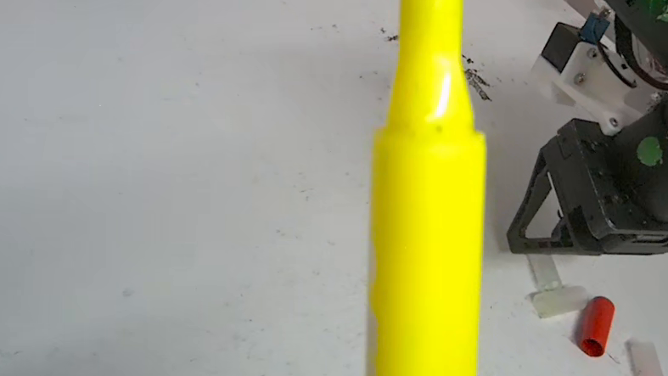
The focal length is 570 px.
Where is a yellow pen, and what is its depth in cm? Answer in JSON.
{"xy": [429, 144], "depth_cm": 6.5}
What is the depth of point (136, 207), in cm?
33.8
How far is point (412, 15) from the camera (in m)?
0.068
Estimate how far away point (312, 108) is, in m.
0.457
